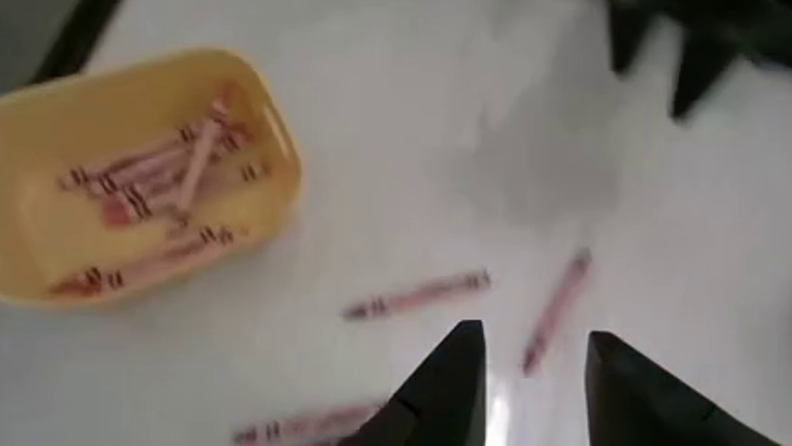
Prompt: Is the crayon within a radius of 20 cm around the gripper fingertips? Answer yes or no.
Response: No.

